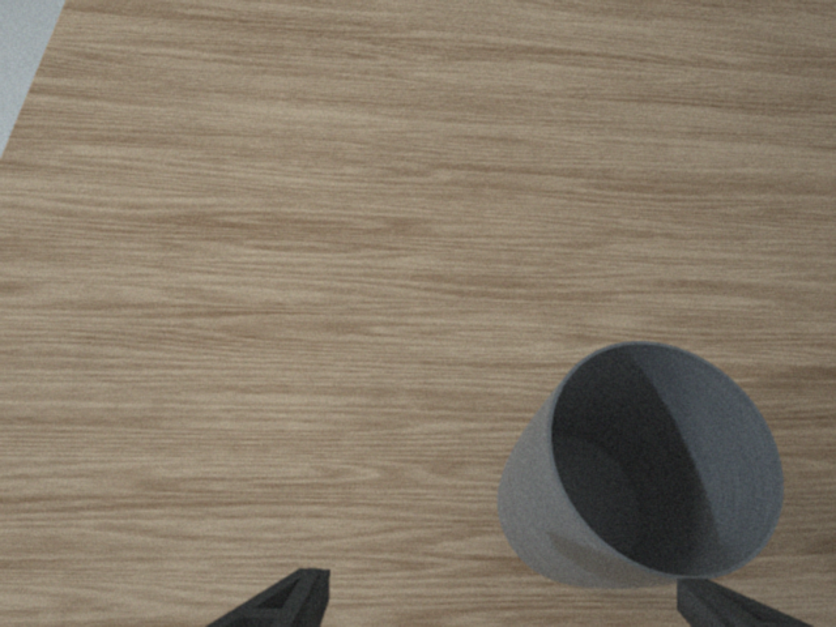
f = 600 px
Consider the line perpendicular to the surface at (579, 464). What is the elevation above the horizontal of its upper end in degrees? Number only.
90

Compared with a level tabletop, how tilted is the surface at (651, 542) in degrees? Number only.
84

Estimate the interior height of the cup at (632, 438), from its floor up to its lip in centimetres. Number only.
9

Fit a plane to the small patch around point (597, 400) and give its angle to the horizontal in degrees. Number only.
87

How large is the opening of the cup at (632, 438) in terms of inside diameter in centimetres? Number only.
7

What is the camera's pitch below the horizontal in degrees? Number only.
62

